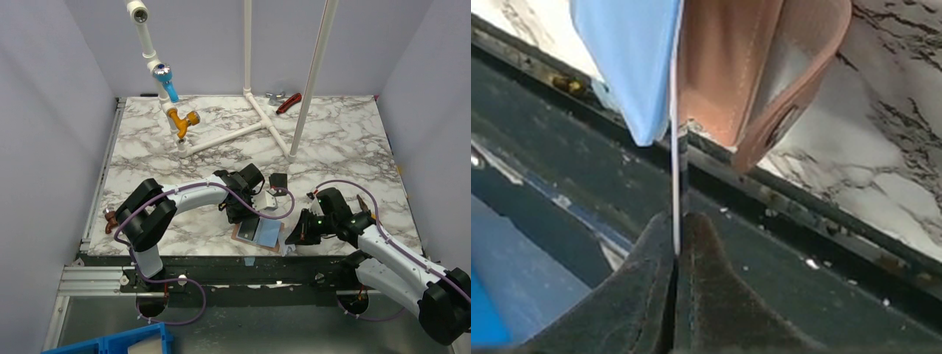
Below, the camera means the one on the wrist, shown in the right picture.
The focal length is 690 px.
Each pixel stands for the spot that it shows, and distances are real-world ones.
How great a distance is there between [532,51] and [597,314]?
0.798 ft

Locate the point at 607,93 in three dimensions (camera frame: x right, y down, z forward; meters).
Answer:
(-0.040, -0.034, 0.277)

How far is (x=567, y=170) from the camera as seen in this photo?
0.316 meters

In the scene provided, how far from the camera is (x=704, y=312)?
0.090m

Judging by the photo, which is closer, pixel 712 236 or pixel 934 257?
pixel 712 236

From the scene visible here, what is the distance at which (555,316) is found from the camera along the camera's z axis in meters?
0.465

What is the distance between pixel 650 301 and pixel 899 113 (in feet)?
0.276

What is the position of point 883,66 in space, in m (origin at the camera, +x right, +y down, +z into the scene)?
(0.039, -0.024, 0.149)

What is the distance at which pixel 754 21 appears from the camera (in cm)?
16.0

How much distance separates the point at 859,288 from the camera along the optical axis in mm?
206

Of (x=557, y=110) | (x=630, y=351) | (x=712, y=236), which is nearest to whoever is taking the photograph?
(x=630, y=351)

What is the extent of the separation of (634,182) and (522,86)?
0.074m

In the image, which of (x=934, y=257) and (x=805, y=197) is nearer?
(x=934, y=257)

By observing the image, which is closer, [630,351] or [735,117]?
[630,351]

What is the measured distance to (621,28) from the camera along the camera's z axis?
17.1 centimetres

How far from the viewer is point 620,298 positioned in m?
0.095

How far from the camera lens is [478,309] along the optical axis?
57.6 cm

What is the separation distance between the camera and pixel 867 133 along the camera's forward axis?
0.164 meters

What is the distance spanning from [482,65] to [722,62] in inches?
7.22

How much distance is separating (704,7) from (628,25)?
1.9 cm

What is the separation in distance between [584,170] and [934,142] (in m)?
0.182

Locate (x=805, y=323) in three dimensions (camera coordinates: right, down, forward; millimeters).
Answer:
(34, 50, 239)

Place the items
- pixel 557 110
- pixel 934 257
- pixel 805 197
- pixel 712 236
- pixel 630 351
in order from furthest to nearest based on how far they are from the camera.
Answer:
pixel 557 110
pixel 805 197
pixel 934 257
pixel 712 236
pixel 630 351
